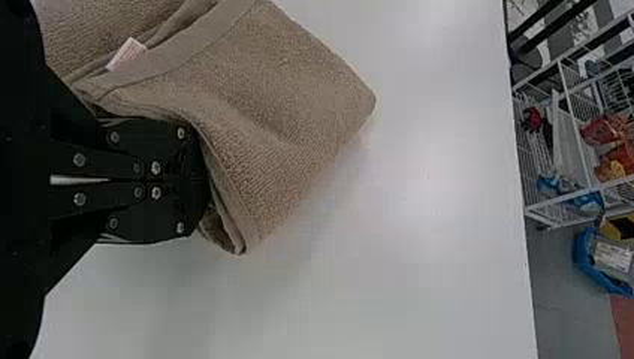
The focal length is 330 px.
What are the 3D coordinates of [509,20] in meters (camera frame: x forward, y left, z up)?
(2.321, -1.351, 1.140)

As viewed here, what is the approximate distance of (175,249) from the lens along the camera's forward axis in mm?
212

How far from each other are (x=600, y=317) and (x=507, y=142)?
1.803m

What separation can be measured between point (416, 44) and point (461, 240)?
23.9cm

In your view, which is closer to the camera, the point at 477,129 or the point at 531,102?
the point at 477,129

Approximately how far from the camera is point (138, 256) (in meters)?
0.202

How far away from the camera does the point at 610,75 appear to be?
1.935 m

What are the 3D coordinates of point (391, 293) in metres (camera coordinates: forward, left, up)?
(0.261, -0.056, -0.093)

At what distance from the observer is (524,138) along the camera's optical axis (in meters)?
1.684

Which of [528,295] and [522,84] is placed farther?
[522,84]

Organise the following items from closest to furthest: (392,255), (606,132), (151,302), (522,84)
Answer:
(151,302), (392,255), (606,132), (522,84)

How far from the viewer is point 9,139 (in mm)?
93

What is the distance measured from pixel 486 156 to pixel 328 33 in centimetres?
22.4

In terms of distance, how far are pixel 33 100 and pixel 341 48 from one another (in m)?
0.290

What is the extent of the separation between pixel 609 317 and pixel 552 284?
0.386 m

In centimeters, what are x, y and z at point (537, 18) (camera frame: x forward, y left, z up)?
(178.0, -119.4, 88.3)

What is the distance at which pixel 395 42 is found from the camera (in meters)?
0.379

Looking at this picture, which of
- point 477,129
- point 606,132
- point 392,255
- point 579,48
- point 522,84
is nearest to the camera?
point 392,255

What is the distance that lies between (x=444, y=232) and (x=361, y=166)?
0.334ft

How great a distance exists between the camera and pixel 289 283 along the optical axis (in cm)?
23.3

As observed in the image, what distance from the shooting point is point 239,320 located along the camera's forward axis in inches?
8.33

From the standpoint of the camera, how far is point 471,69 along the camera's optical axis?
0.422 meters

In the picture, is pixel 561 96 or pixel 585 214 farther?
pixel 561 96
